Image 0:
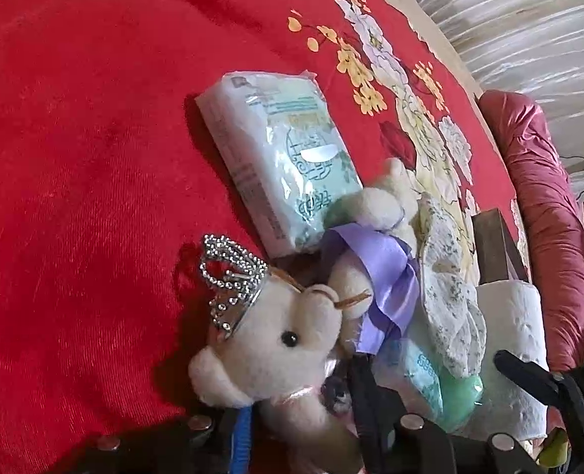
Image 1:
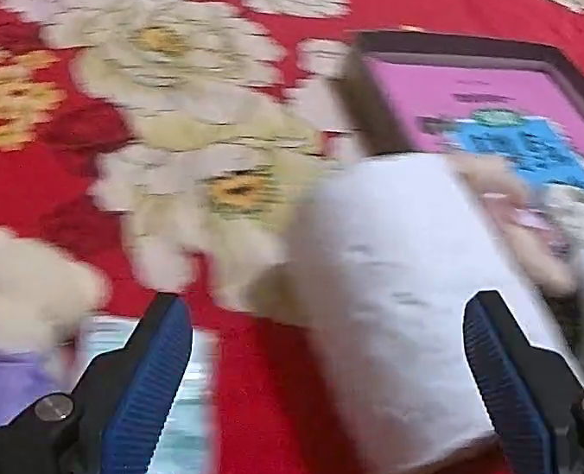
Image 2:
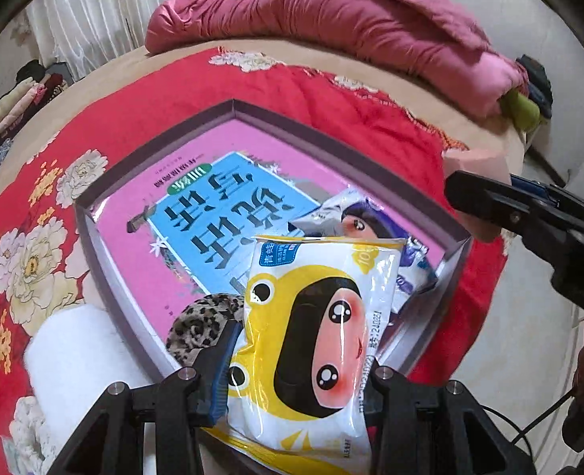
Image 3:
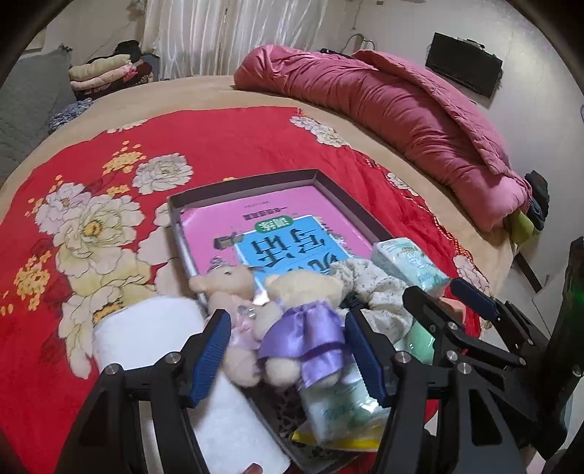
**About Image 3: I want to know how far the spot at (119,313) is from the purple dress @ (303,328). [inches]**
4.3in

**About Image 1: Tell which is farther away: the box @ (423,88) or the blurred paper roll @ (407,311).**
The box

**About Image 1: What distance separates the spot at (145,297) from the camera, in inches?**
9.5in

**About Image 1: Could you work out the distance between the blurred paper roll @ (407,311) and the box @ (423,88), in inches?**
9.4in

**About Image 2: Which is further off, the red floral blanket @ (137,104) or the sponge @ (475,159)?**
The red floral blanket

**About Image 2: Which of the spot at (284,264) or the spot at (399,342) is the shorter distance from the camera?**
The spot at (284,264)

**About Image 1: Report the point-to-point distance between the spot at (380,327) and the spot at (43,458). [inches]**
5.4in

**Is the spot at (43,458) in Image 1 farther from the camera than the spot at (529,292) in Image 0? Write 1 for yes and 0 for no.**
0

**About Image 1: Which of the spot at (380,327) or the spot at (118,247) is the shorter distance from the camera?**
The spot at (380,327)

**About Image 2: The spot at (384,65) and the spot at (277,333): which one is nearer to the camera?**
The spot at (277,333)

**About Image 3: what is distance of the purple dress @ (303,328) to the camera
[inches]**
4.6in

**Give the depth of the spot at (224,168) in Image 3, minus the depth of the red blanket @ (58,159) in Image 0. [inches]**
10.9in

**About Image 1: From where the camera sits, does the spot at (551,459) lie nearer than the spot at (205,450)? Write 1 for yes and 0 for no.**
1

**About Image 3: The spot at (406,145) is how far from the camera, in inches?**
22.1in

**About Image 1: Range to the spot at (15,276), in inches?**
7.8in

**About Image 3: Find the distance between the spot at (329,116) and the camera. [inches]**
27.6in

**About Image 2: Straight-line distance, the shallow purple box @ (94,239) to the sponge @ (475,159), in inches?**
11.3in

